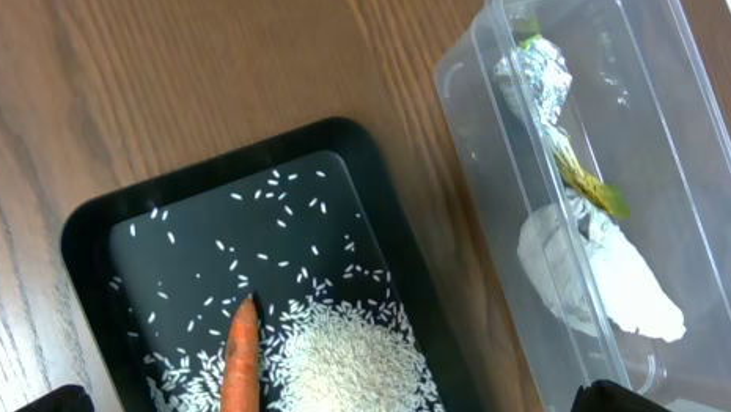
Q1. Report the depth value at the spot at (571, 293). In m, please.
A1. Approx. 0.295 m.

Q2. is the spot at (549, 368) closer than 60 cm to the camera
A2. Yes.

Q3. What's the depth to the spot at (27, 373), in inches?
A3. Approx. 10.5 in.

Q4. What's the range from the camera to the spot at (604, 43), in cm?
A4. Approx. 36.8 cm.

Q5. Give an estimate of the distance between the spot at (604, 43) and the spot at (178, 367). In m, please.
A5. Approx. 0.353 m.

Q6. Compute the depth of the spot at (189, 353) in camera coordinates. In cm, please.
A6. Approx. 29.4 cm.

